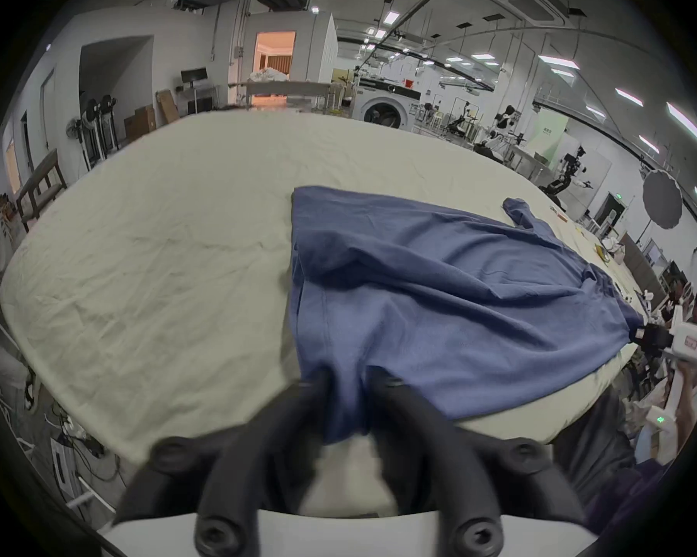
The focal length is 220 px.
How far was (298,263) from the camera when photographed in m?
0.182

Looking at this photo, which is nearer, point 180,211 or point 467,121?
point 180,211

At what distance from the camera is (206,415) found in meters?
0.106

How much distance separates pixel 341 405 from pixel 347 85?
7843mm

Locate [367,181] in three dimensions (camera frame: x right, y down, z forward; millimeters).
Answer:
(32, -167, 353)

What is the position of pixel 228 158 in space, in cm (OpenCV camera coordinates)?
(-23.5, -23.2, 34.3)

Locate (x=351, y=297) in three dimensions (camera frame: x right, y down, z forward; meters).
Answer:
(0.002, 0.015, 0.175)

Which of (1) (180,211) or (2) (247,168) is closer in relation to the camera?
(1) (180,211)

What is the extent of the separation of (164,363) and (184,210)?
0.200m

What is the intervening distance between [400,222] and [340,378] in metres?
0.204

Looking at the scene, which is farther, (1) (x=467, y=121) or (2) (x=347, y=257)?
(1) (x=467, y=121)

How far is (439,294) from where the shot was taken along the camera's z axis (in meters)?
0.188

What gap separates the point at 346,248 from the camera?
0.602 feet

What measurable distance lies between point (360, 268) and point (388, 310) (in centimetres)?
4.5

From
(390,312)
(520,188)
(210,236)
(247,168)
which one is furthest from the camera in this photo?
(520,188)

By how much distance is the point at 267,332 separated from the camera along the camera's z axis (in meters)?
0.154

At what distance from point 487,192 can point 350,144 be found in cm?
39.0

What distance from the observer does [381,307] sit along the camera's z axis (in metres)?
0.168

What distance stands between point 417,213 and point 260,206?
21.0cm

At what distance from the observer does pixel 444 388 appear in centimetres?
13.9

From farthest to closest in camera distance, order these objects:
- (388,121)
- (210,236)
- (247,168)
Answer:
(388,121)
(247,168)
(210,236)

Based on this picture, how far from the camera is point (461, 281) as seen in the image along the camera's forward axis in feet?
0.642

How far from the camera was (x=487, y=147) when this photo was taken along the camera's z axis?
144.16 inches
